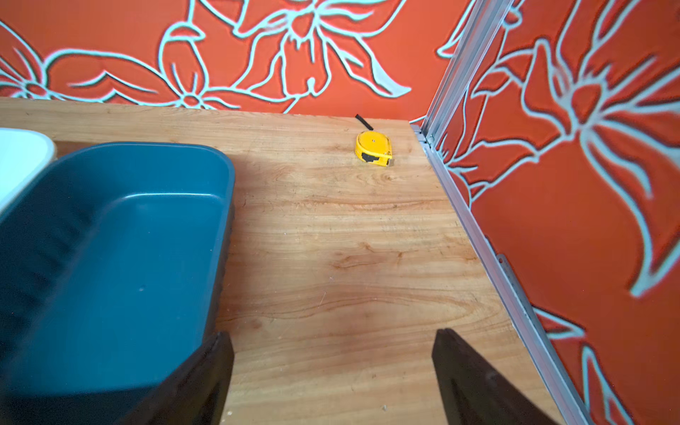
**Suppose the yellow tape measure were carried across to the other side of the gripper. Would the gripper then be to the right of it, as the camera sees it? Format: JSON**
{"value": "yes"}

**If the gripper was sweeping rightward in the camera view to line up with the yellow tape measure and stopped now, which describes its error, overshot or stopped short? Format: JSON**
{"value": "stopped short"}

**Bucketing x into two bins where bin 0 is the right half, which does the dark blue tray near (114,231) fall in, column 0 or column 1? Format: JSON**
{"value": "column 1"}

